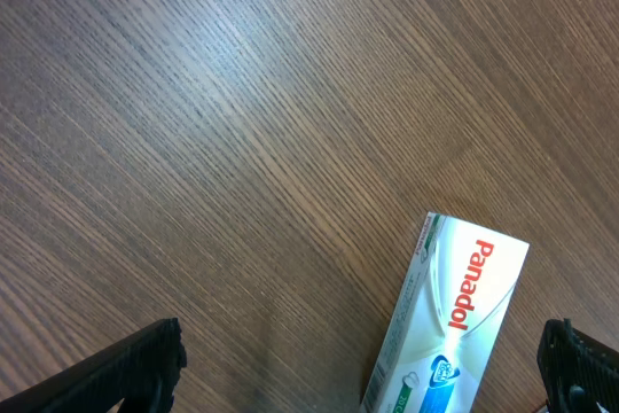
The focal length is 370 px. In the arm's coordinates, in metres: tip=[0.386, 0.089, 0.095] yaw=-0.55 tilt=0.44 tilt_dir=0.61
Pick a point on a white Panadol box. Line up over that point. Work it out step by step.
White Panadol box: at (468, 259)
Going straight down, the gripper lands at: (325, 258)
Offset right in the picture ≈ 0.071 m
Offset up in the picture ≈ 0.001 m
Picture right, in the arm's axes = (cos(yaw), sin(yaw)) = (cos(-0.55), sin(-0.55)) = (0.853, -0.523)
Picture up, in the arm's axes = (-sin(yaw), cos(yaw)) = (0.523, 0.853)
Move = offset right × picture right + offset up × picture up = 0.071 × (0.853, -0.523) + 0.001 × (0.523, 0.853) = (0.061, -0.036) m
New position = tip + move = (0.386, 0.089) + (0.061, -0.036) = (0.447, 0.053) m
Length of the move = √(0.061² + (-0.036)²) = 0.071 m
Lined up before the move (within 0.02 m)? 0.071 ≥ 0.02, so no
